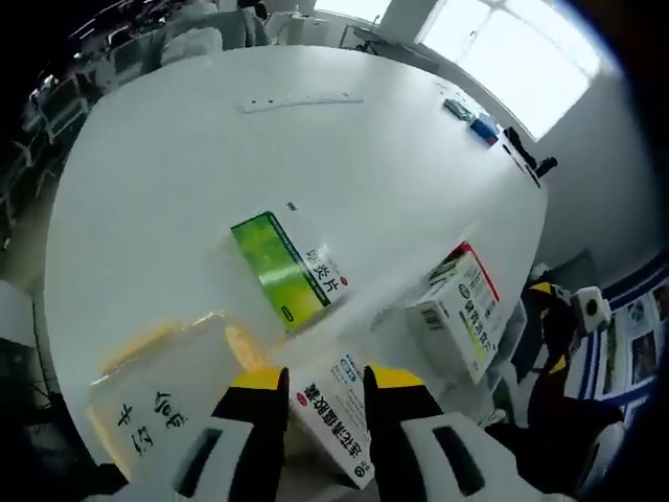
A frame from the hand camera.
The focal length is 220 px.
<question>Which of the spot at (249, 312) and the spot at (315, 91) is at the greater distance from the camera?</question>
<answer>spot at (315, 91)</answer>
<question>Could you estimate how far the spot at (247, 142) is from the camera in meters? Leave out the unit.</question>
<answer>0.229</answer>
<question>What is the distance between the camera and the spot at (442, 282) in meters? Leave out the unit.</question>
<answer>0.200</answer>
